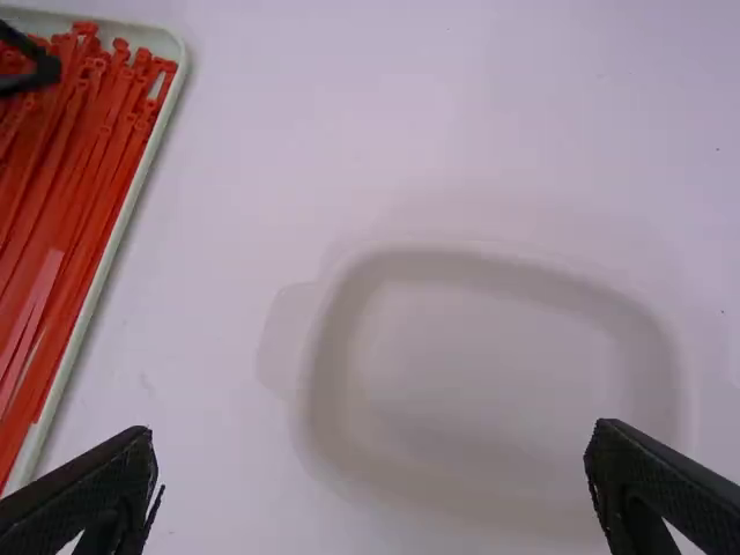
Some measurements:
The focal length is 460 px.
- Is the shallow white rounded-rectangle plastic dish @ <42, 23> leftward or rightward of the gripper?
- Left
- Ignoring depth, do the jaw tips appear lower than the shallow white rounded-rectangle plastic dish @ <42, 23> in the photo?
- Yes
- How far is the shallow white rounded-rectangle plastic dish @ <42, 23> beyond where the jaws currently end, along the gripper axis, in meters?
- 0.345 meters
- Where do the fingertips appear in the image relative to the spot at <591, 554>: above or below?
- Above
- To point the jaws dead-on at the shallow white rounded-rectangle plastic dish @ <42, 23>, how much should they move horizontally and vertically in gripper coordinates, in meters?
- Left by 0.267 meters, up by 0.102 meters
